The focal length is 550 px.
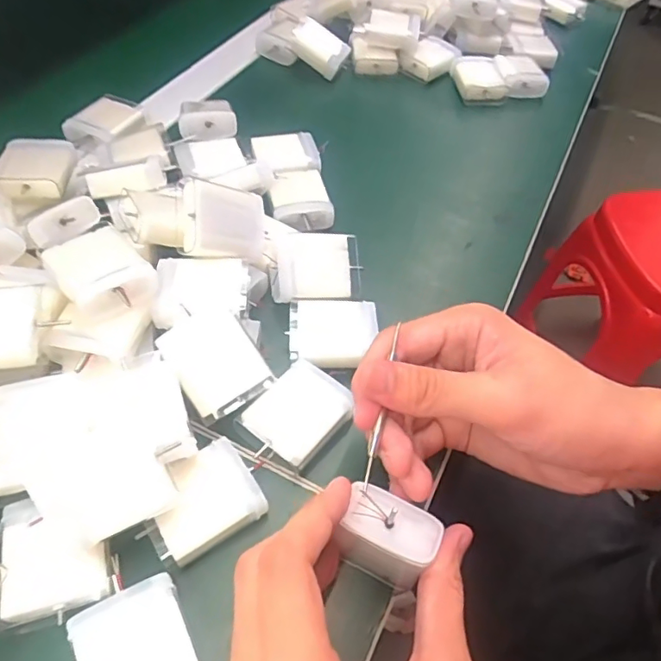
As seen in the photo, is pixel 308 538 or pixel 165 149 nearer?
pixel 308 538

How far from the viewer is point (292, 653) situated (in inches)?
6.47

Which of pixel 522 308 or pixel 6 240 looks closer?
pixel 6 240

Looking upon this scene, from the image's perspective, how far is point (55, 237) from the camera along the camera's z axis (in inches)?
12.49

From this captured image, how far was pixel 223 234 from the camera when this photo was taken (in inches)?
12.05

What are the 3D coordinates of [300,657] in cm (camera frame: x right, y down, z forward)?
(-0.9, 9.8, 16.3)

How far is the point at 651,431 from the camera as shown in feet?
0.763

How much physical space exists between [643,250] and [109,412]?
0.870m

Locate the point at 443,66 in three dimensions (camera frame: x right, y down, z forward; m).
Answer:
(0.107, -0.251, 0.518)

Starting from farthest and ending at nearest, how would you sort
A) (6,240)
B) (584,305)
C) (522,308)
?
(584,305)
(522,308)
(6,240)

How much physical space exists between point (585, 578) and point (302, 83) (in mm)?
469

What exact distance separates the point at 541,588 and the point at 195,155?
1.339 feet

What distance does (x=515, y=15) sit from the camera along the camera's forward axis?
561 millimetres

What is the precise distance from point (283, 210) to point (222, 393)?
15.0 centimetres

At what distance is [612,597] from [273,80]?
49.9 centimetres

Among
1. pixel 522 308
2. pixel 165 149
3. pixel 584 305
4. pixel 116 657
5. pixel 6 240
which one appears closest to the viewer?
pixel 116 657

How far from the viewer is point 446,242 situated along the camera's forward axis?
0.389 m

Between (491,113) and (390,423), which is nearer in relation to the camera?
(390,423)

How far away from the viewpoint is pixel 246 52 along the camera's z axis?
1.723 feet

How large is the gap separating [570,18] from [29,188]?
0.598 meters

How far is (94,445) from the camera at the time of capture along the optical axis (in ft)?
0.768

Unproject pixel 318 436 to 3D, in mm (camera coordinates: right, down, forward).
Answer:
(-6, 54, 279)

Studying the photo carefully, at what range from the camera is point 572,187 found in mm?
1845
